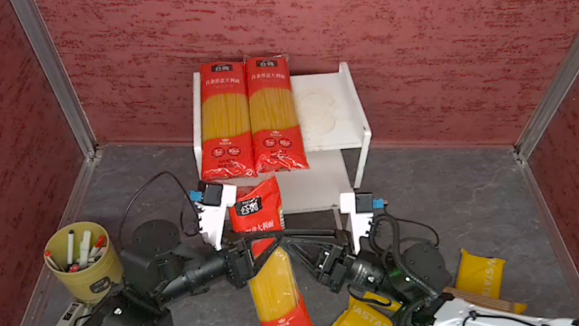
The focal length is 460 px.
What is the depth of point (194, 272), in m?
0.602
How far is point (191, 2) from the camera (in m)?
0.944
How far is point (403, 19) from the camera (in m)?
0.971
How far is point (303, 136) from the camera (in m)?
0.780
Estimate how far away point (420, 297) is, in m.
0.613
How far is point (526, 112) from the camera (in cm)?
118.4
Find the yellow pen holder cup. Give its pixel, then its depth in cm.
(71, 248), 89.7 cm
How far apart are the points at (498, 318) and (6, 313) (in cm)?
90.1
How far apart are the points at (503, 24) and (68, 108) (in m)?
1.041
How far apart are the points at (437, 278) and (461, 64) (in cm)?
65.5
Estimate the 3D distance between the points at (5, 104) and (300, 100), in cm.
58.9
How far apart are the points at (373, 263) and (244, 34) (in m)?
0.601
